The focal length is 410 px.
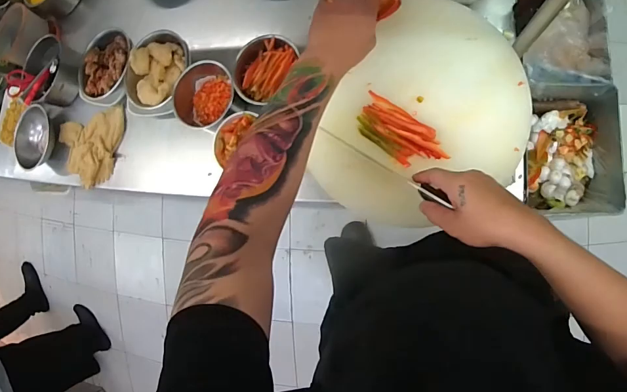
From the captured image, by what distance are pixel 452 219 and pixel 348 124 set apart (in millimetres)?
228

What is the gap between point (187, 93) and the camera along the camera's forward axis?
72.0cm

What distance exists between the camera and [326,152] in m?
1.471

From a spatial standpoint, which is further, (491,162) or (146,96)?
(146,96)

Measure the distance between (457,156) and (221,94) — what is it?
436 millimetres

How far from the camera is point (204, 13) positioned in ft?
2.606

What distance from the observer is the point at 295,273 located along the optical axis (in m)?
1.516

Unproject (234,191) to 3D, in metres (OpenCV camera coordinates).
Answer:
(-0.080, -0.004, 0.404)

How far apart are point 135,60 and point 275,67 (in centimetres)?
30.7

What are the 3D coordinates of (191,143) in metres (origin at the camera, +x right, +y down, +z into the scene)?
(-0.252, -0.099, 0.795)

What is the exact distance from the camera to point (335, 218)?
154.4 cm

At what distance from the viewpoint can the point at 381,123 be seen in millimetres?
577

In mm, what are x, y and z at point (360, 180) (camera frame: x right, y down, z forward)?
(178, -56, 1510)

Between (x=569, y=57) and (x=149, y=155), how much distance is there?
39.16 inches

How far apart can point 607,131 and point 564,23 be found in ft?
1.035

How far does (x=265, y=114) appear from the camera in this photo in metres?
0.458

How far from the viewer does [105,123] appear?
782mm

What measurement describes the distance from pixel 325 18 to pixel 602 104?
80.3cm

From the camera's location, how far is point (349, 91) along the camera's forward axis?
60.1cm

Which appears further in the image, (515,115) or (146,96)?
(146,96)
